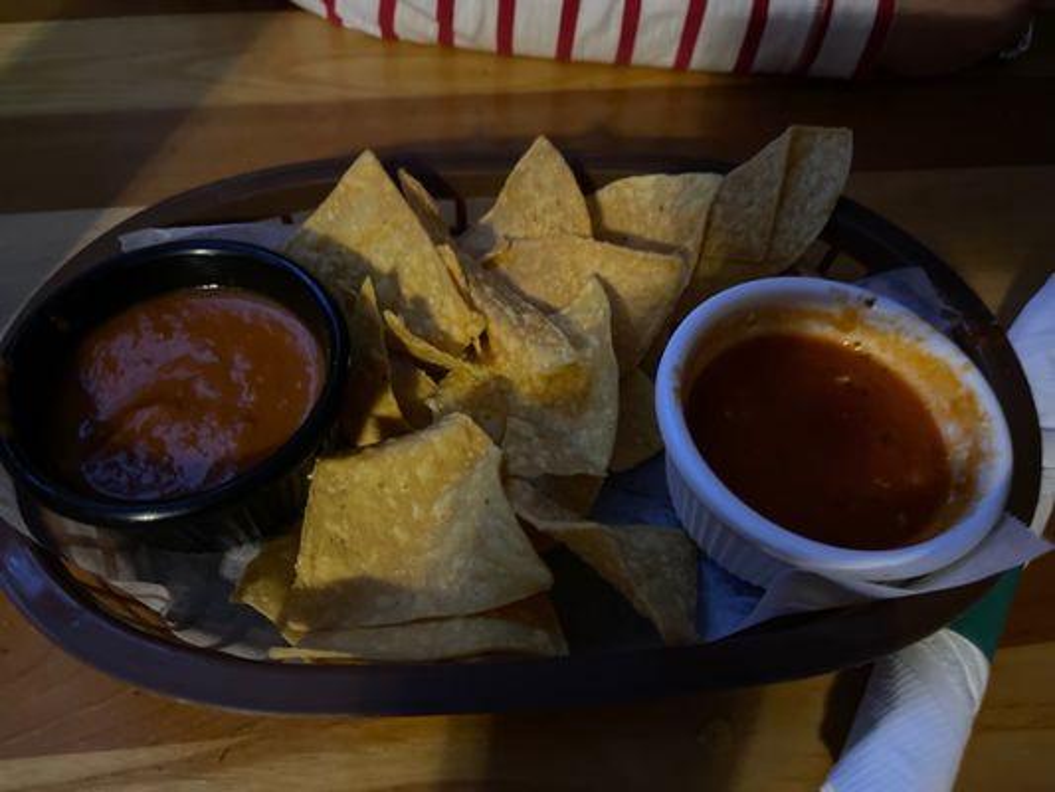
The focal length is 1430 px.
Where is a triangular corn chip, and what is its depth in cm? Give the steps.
Location: (410, 533)
Endpoints: (297, 571), (507, 503)
Apparent size = sqrt((507 - 297)^2 + (571 - 503)^2) = 221 px
True size ≈ 5.0 cm
Distance from the camera = focal length * true size / apparent size = 1430 * 5.0 / 221 = 32.4 cm
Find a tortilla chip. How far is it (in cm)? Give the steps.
Location: (442, 636)
Endpoints: (272, 652), (557, 628)
Apparent size = sqrt((557 - 272)^2 + (652 - 628)^2) = 286 px
True size ≈ 6.3 cm
Distance from the camera = focal length * true size / apparent size = 1430 * 6.3 / 286 = 31.5 cm
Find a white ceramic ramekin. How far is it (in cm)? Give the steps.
Location: (889, 345)
Endpoints: (656, 389), (1008, 464)
Apparent size = sqrt((1008 - 656)^2 + (464 - 389)^2) = 360 px
True size ≈ 8.4 cm
Distance from the camera = focal length * true size / apparent size = 1430 * 8.4 / 360 = 33.4 cm
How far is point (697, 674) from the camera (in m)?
0.301
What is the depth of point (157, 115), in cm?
46.6
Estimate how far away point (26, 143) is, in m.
0.451
